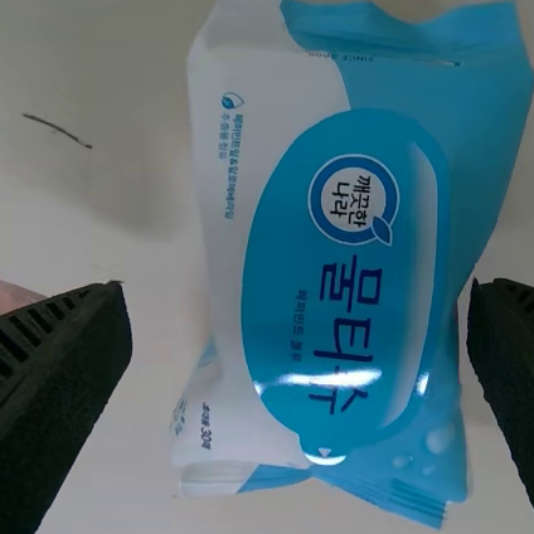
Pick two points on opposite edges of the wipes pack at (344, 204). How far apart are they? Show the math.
Actual size ≈ 12.3 cm
Edges: (309, 476), (370, 4)
Size in pixels = √((370 − 309)² + (476 − 4)²) = 476 px
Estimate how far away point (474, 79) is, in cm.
11.3
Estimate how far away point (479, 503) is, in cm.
18.8
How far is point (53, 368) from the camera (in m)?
0.082
